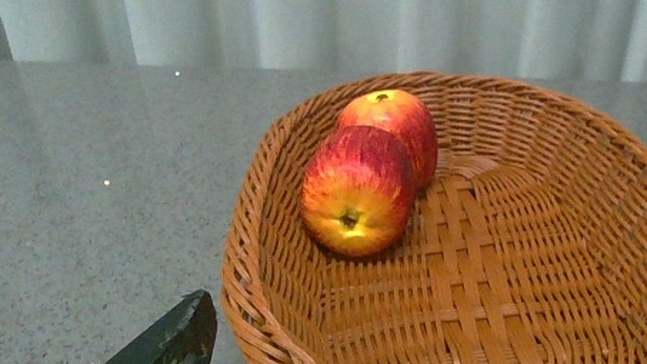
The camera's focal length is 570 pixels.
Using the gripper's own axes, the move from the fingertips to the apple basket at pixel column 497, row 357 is 40 millimeters right, 137 millimeters down and 113 millimeters forward.
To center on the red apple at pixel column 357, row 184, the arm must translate left.
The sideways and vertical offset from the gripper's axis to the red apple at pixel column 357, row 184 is 28 millimeters left and 84 millimeters down.
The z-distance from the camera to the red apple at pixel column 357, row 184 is 302 millimeters.
